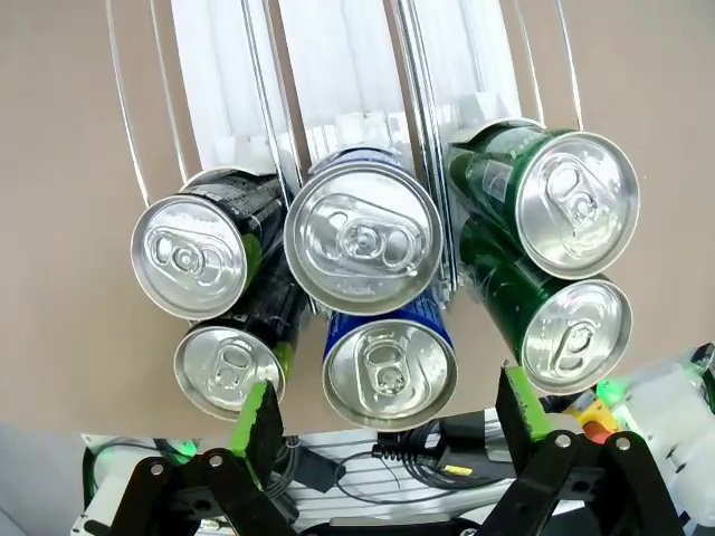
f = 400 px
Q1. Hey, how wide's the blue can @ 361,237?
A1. around 51 millimeters

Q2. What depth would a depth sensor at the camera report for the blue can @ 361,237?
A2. around 128 millimeters

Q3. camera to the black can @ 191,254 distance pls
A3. around 149 millimeters

